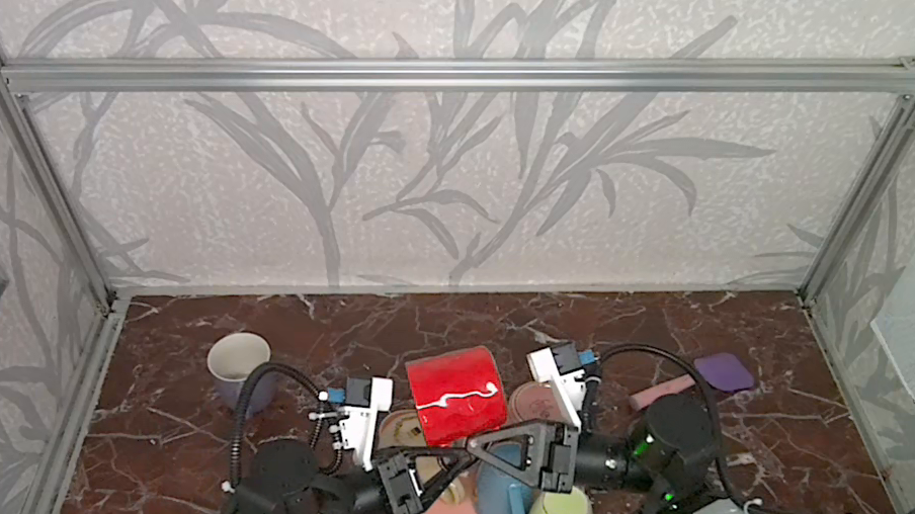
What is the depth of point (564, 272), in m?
1.271
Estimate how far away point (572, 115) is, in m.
1.047
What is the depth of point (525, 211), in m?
1.172
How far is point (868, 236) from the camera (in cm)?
114.0
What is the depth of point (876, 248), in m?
1.128
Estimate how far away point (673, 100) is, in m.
1.034
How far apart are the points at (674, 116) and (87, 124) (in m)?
0.821
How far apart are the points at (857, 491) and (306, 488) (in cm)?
78.9
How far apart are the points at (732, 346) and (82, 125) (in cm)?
102.0
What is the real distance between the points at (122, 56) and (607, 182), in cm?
69.8
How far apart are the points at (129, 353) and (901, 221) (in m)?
1.166
